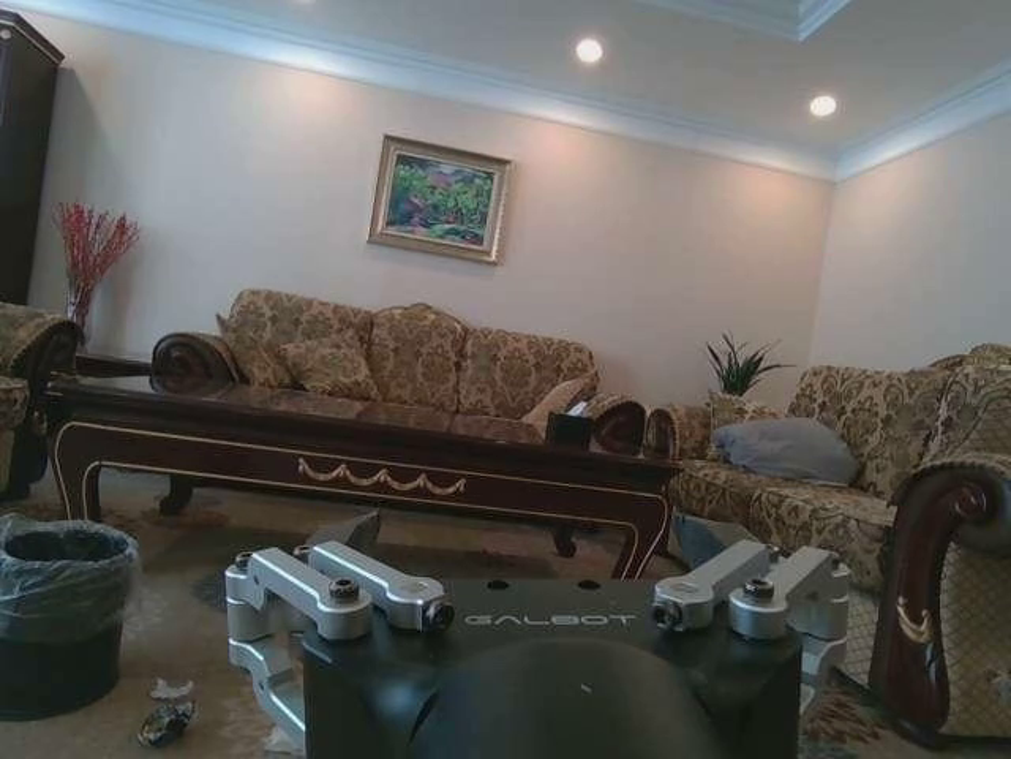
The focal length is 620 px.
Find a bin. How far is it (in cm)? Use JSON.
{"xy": [62, 611], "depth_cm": 98.6}
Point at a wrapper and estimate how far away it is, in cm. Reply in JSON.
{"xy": [163, 723], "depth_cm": 96.0}
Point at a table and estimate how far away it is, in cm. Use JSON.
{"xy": [365, 453], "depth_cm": 159.8}
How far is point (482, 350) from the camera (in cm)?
333.4
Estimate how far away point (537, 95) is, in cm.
363.6
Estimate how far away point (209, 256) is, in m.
3.385
